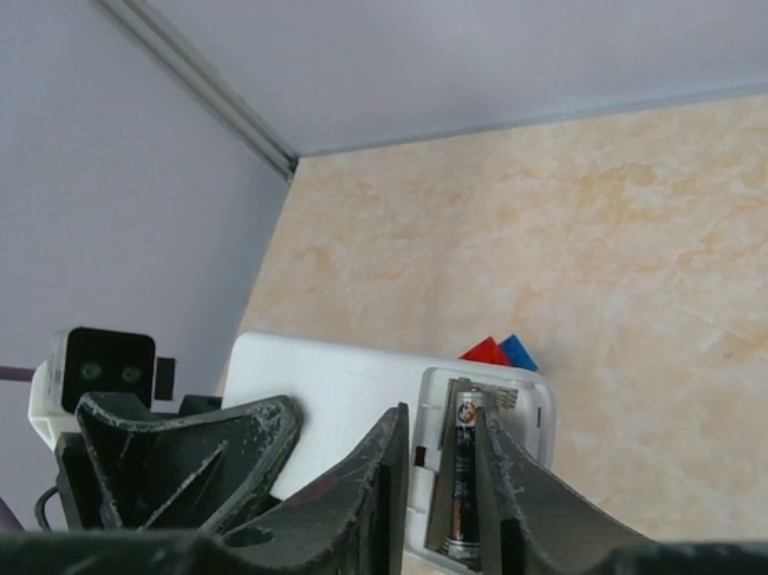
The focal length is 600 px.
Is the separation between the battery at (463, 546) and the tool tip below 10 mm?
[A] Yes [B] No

[B]

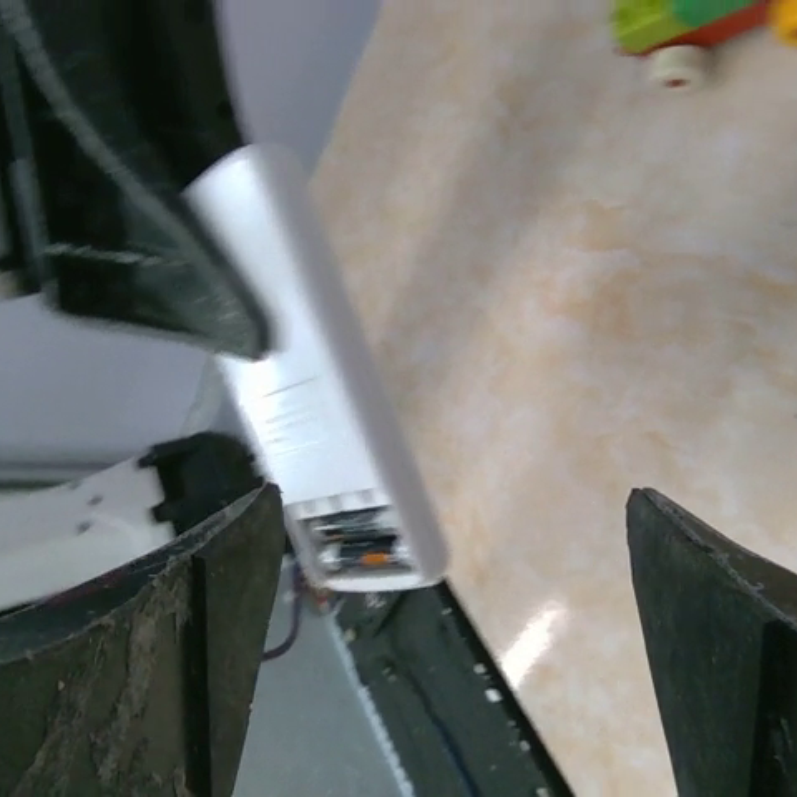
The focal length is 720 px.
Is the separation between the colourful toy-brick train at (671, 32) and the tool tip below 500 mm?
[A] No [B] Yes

[B]

